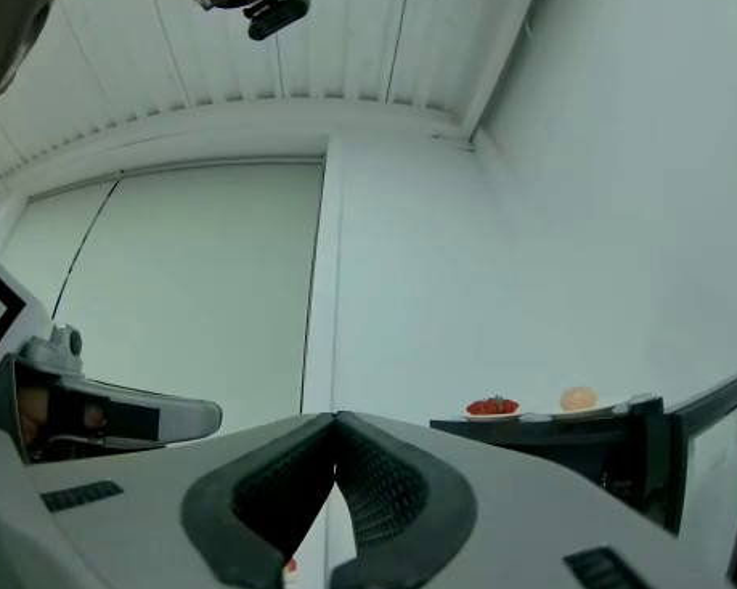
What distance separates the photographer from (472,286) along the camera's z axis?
104.5 cm

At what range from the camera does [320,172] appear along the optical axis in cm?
148.9

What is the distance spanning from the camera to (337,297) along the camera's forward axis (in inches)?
37.49

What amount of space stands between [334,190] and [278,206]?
394 millimetres

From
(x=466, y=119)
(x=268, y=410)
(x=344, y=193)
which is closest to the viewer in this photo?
(x=268, y=410)

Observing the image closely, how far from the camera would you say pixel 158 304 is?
998 millimetres

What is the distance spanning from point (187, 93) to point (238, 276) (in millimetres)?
1464

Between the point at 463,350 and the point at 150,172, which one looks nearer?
the point at 463,350

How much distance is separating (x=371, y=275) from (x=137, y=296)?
4.180 feet

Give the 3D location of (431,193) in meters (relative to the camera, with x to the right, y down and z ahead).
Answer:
(0.347, -0.549, 1.260)

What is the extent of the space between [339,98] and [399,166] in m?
0.712

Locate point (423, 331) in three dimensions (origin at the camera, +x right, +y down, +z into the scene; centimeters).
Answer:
(21.4, 14.3, 93.5)

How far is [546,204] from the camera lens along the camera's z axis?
0.998 meters

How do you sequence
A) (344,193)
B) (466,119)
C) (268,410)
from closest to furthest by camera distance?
1. (268,410)
2. (344,193)
3. (466,119)

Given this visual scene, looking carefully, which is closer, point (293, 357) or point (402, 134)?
point (293, 357)

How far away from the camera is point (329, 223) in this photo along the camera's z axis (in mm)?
1086

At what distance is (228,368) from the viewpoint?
951 mm

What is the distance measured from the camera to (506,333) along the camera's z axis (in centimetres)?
97.2

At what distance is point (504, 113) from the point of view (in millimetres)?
1206

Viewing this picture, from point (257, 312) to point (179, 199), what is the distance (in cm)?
103.9

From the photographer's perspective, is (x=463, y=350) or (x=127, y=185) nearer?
(x=463, y=350)

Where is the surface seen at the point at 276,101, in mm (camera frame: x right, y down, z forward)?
(-598, -1330, 1330)

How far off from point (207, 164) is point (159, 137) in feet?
1.331
